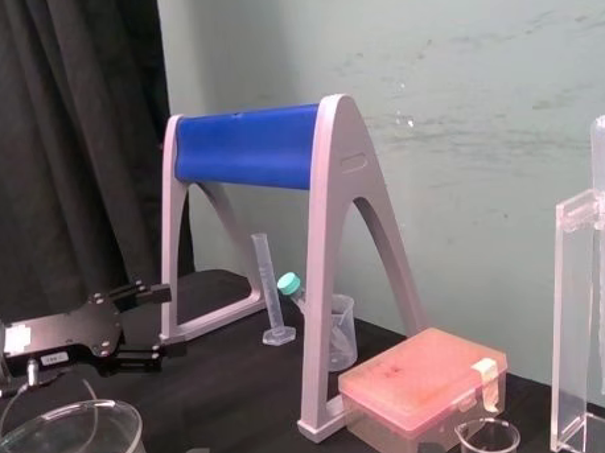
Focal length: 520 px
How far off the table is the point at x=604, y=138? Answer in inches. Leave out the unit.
9.0
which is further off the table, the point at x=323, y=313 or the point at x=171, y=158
point at x=171, y=158
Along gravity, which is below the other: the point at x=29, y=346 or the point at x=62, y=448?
point at x=62, y=448
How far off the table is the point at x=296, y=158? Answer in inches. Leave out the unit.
9.0
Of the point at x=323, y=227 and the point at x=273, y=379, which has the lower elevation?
point at x=273, y=379
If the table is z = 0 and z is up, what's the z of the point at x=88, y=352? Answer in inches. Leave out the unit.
4.1
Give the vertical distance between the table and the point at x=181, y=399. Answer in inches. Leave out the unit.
0.0
